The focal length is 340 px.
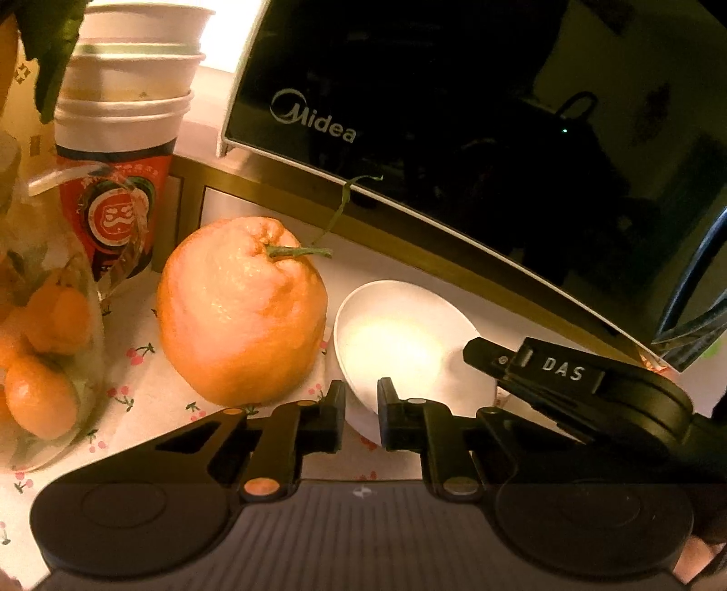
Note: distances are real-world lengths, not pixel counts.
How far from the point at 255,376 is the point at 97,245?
0.12m

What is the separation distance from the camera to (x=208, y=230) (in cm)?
13.9

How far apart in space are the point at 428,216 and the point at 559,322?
0.18m

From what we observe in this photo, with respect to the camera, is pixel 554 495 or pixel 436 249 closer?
pixel 554 495

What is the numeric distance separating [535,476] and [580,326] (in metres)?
0.26

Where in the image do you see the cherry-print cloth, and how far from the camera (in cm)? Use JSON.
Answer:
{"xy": [136, 387], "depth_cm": 14.8}

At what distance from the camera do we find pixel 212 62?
0.35m

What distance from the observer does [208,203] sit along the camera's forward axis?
7.83 inches

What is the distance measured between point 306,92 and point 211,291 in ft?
0.29

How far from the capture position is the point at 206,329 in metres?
0.13

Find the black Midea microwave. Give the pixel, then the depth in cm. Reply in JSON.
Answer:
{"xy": [455, 137], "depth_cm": 12.4}

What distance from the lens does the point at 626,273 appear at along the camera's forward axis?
160 millimetres

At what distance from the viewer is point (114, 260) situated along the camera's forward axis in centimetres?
15.1

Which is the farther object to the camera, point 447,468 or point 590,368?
point 590,368

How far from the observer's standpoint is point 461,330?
221 mm

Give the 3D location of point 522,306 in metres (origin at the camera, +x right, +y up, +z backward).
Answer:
(0.127, 0.002, -0.243)

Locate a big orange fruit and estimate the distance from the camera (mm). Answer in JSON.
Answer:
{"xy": [241, 314], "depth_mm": 127}

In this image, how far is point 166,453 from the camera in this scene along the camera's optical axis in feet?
0.21

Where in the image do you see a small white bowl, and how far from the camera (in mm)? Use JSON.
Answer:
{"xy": [409, 346], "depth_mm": 222}

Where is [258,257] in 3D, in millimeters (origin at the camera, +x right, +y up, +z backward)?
(-41, 21, -130)

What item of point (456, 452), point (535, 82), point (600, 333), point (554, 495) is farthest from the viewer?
point (600, 333)
